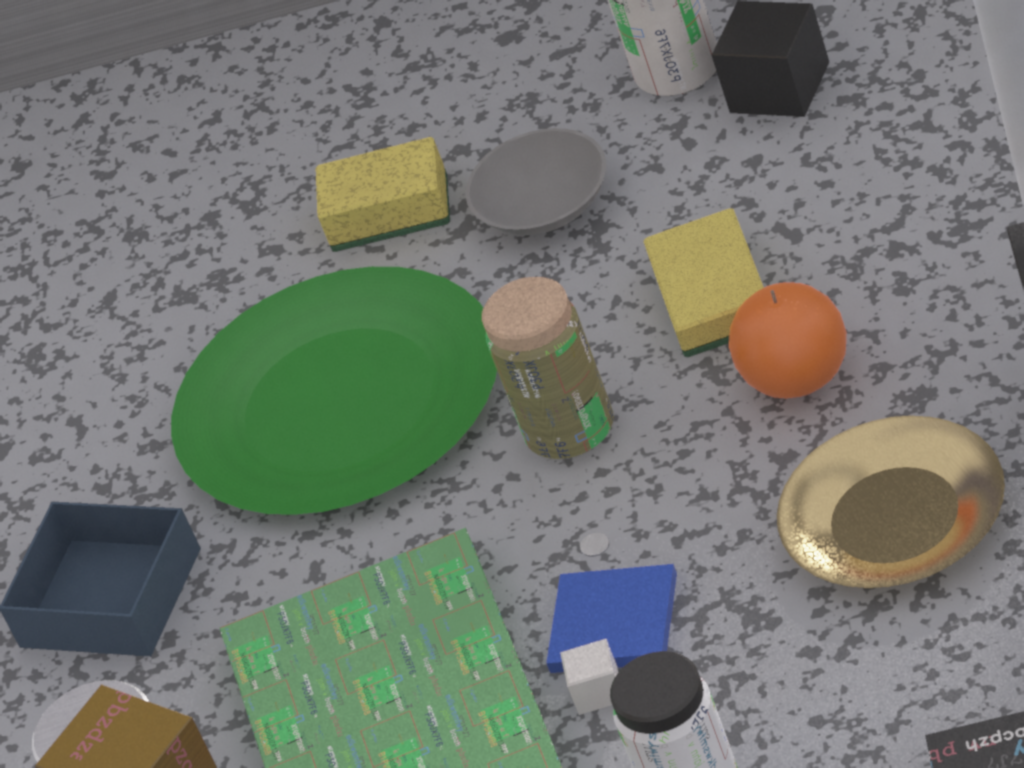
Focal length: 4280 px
Input: In this image, is the bowl @ (x=536, y=181) over 5.4 m away from the camera? True or false?
Output: False.
Input: What depth would a depth sensor at the camera report for the spot at pixel (x=357, y=434)? Reply in plain English.
Output: The camera is 2.94 m from the spot at pixel (x=357, y=434).
Input: Give an estimate of the distance between the cube @ (x=590, y=675) and the bowl @ (x=536, y=181). Reply in plain English.
Output: About 0.51 m.
Input: The plate @ (x=333, y=390) — depth? Reply in plain English.
Output: It's roughly 2.98 m from the lens.
Input: distance from camera to the sponge @ (x=703, y=278)? Reply in plain English.
Output: The camera is 2.92 m from the sponge @ (x=703, y=278).
Input: In this picture, how far from the camera is the cube @ (x=590, y=675)? Reply in plain English.
Output: It's about 2.69 m away.
Input: How far does the spot at pixel (x=110, y=432) lie from the point of view of this shot? Reply in plain English.
Output: 3.02 m or so.
Input: What's the depth of the spot at pixel (x=692, y=90) in this frame? Reply in plain English.
Output: Roughly 3.11 m from the viewpoint.
